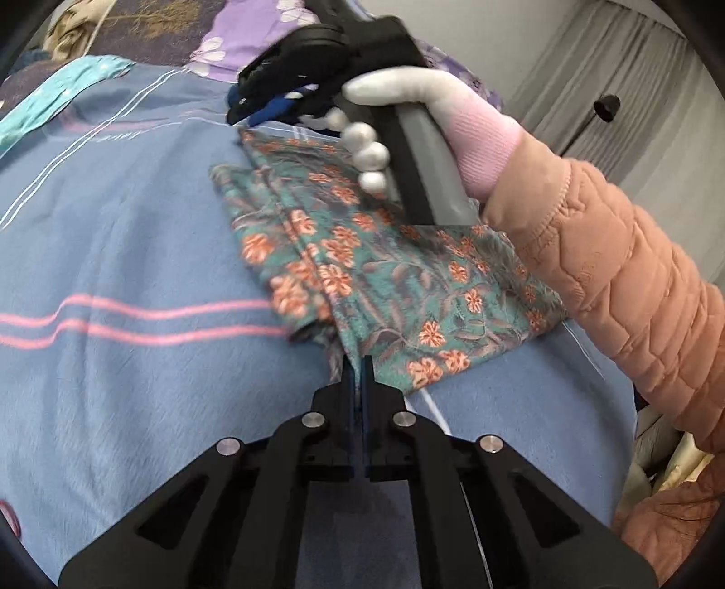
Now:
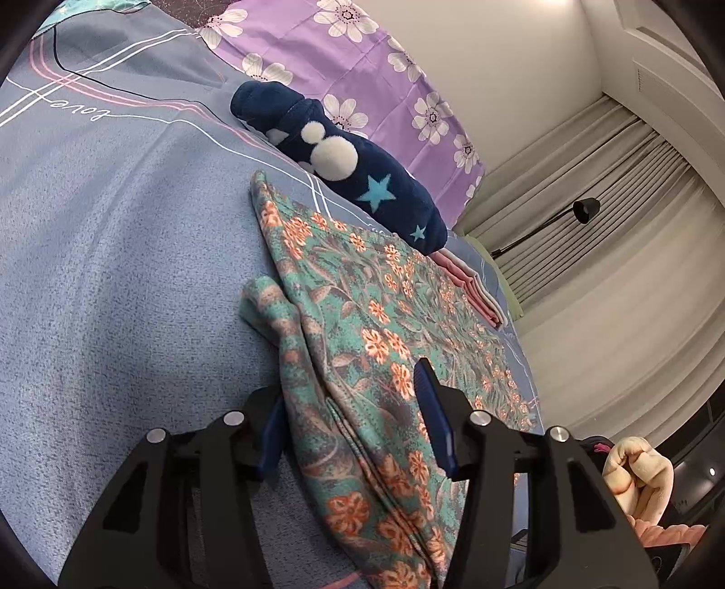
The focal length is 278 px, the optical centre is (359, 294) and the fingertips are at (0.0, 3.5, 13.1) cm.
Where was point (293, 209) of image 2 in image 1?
[271, 139]
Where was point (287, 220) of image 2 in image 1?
[262, 143]
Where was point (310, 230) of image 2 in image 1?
[283, 147]
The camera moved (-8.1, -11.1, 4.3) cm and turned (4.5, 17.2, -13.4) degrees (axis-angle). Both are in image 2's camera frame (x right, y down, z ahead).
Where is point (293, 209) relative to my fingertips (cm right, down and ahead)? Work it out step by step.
Match in image 1: (271, 139)
Lens distortion: too large to triangulate
Estimated depth ≈ 18.4 cm
Right of the camera ≈ -4.5 cm
Down from the camera ≈ -5.9 cm
Offset = (right, down, depth) − fingertips = (-4.5, -5.9, 18.4) − (0.0, 3.5, 13.1) = (-4.5, -9.4, 5.3) cm
Between the fingers? no
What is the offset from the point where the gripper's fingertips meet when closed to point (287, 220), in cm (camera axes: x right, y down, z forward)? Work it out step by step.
Match in image 1: (262, 143)
Lens distortion: too large to triangulate
Estimated depth ≈ 16.8 cm
Right of the camera ≈ -4.6 cm
Down from the camera ≈ -4.7 cm
Offset = (right, down, depth) − fingertips = (-4.6, -4.7, 16.8) − (0.0, 3.5, 13.1) = (-4.6, -8.2, 3.7) cm
Between the fingers? no
